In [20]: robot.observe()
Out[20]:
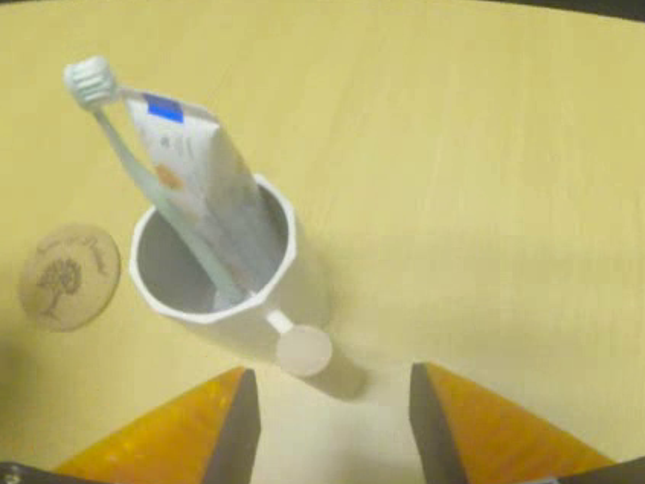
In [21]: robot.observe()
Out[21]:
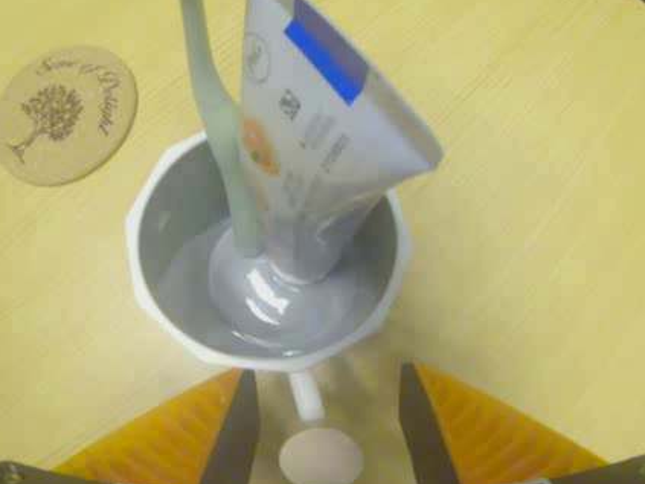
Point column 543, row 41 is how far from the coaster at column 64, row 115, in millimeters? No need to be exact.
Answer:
approx. 309 mm
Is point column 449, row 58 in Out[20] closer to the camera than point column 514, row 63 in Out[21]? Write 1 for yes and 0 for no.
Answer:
0
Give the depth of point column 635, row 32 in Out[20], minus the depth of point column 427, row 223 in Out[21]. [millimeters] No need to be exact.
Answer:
120 mm
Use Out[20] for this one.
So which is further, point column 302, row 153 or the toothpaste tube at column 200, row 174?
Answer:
point column 302, row 153
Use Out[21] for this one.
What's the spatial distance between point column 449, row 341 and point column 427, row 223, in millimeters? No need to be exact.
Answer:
approx. 69 mm
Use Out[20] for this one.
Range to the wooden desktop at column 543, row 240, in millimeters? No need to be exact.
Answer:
approx. 293 mm
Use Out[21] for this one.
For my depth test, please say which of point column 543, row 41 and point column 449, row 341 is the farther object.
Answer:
point column 543, row 41
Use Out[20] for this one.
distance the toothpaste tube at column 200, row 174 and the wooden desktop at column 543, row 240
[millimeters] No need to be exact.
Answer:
approx. 219 mm
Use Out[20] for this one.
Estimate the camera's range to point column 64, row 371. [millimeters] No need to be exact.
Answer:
approx. 303 mm
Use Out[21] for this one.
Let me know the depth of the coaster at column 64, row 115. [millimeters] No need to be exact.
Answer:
approx. 244 mm
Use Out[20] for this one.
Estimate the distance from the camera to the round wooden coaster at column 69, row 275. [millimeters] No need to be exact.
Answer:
approx. 340 mm
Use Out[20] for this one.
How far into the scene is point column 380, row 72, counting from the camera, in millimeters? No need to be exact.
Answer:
approx. 397 mm
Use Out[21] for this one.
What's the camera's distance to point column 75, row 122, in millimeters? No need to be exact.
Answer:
approx. 244 mm
